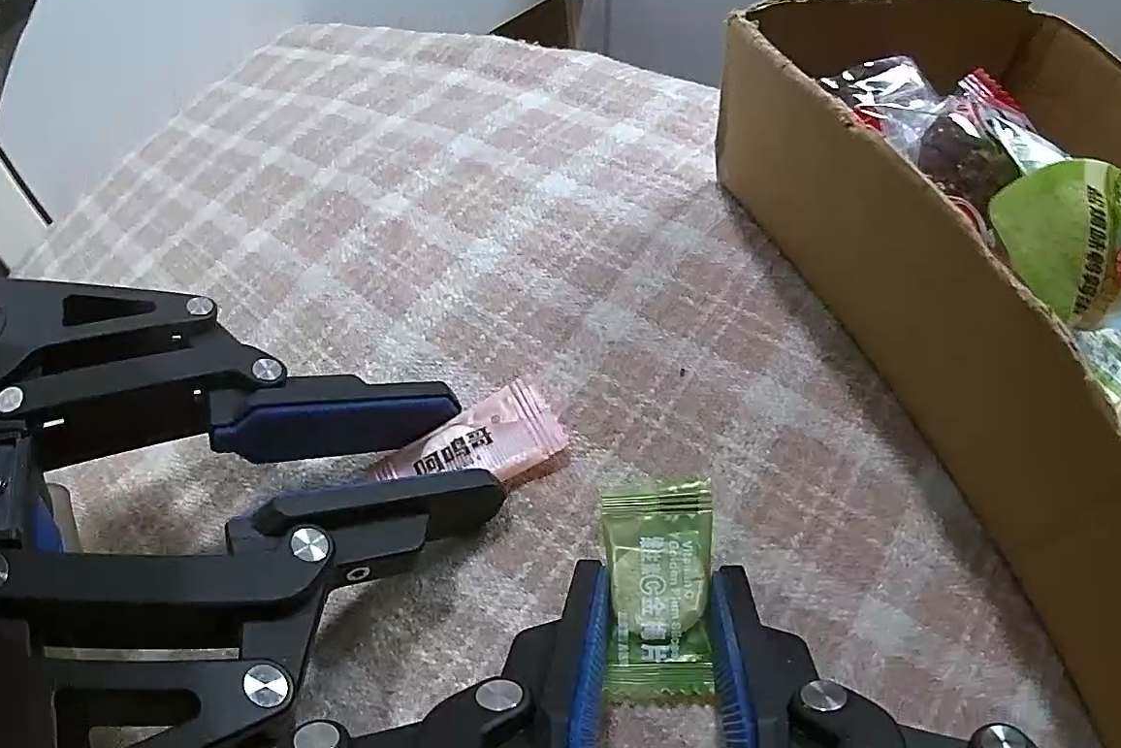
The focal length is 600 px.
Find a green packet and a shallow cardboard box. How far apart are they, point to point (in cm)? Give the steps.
Green packet: pixel (656, 533), depth ≈ 12.7 cm
Shallow cardboard box: pixel (1109, 589), depth ≈ 9.0 cm
Gap in the image plane ≈ 9.0 cm
Depth gap = 12.7 - 9.0 = 3.7 cm
Straight-line distance = sqrt(gap in the image plane^2 + depth gap^2) = sqrt(9.0^2 + 3.7^2) = 9.7 cm
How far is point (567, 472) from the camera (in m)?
0.141
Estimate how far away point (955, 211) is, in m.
0.094
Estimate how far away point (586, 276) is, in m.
0.169
